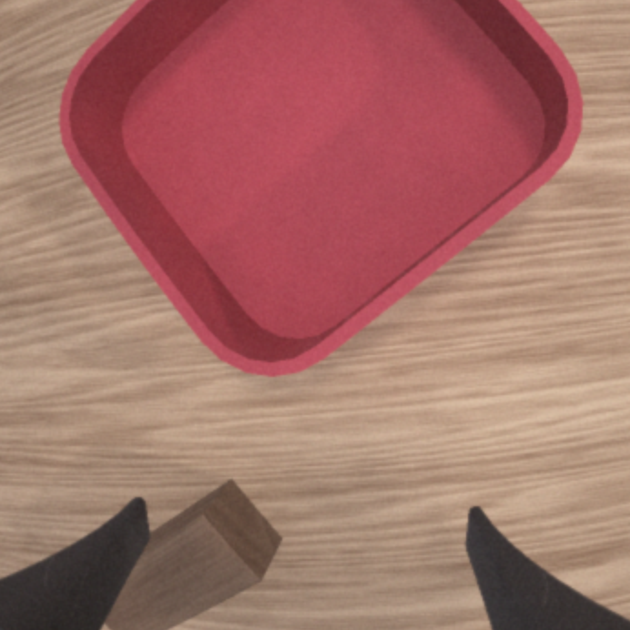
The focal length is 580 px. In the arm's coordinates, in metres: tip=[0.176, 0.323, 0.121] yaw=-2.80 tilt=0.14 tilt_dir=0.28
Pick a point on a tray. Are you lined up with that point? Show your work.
Tray: pixel (315, 115)
Going straight down, the gripper lands at: (346, 432)
Offset right in the picture ≈ -0.011 m
Offset up in the picture ≈ 0.108 m
Picture right, in the arm's axes = (cos(yaw), sin(yaw)) = (cos(-2.80), sin(-2.80)) = (-0.942, -0.335)
Picture up, in the arm's axes = (-sin(yaw), cos(yaw)) = (0.335, -0.942)
Move = offset right * picture right + offset up * picture up = -0.011 * (-0.942, -0.335) + 0.108 * (0.335, -0.942) = (0.047, -0.098) m
Target = tip + move = (0.176, 0.323) + (0.047, -0.098) = (0.223, 0.225) m
Length of the move = sqrt(0.047^2 + (-0.098)^2) = 0.109 m
Lined up (within 0.02 m)? 0.109 >= 0.02, so no
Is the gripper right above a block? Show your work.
Block: pixel (193, 565)
Going straight down, the gripper lands at: (346, 432)
Offset right in the picture ≈ -0.047 m
Offset up in the picture ≈ -0.044 m
Picture right, in the arm's axes = (cos(yaw), sin(yaw)) = (cos(-2.80), sin(-2.80)) = (-0.942, -0.335)
Picture up, in the arm's axes = (-sin(yaw), cos(yaw)) = (0.335, -0.942)
Move = offset right * picture right + offset up * picture up = -0.047 * (-0.942, -0.335) + (-0.044) * (0.335, -0.942) = (0.030, 0.057) m
Target = tip + move = (0.176, 0.323) + (0.030, 0.057) = (0.206, 0.380) m
Length of the move = sqrt(0.030^2 + 0.057^2) = 0.064 m
Lined up (within 0.02 m)? 0.064 >= 0.02, so no
